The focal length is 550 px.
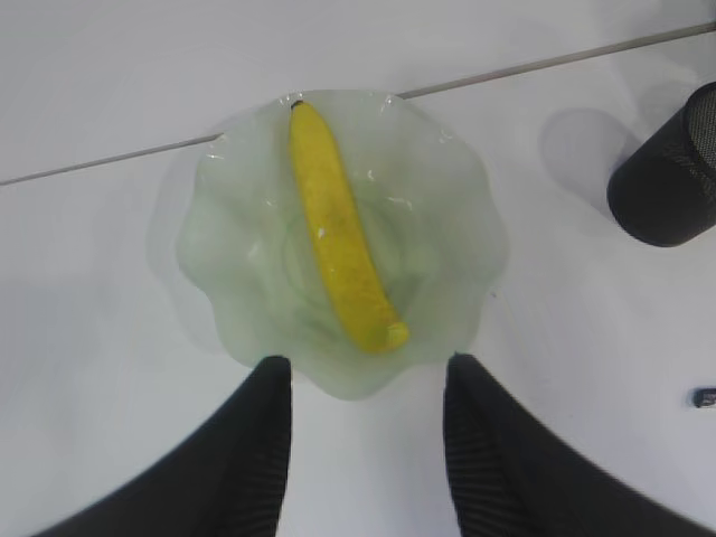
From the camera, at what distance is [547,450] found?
81 millimetres

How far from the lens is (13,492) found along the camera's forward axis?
34.6cm

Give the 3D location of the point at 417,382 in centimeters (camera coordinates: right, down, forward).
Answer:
(4.2, 9.3, 38.9)

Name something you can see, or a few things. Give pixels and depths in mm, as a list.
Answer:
- plate [448,201]: 410 mm
- banana [338,239]: 382 mm

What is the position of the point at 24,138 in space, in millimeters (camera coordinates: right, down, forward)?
(-262, -88, 435)

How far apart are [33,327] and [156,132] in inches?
6.77

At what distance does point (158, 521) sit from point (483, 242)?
1.147 feet

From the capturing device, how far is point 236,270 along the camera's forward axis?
1.277 feet

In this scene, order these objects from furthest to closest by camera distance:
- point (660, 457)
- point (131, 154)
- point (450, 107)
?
point (450, 107) → point (131, 154) → point (660, 457)

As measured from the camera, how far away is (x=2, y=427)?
359 mm

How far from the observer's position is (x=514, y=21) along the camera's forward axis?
512mm

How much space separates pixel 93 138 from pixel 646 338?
0.452 metres

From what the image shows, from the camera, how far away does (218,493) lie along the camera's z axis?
69mm

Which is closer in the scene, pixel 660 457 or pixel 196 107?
pixel 660 457

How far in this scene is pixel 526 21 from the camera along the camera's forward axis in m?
0.513

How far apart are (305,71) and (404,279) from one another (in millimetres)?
205

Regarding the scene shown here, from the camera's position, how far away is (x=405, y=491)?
0.363 meters

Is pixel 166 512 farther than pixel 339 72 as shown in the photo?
No
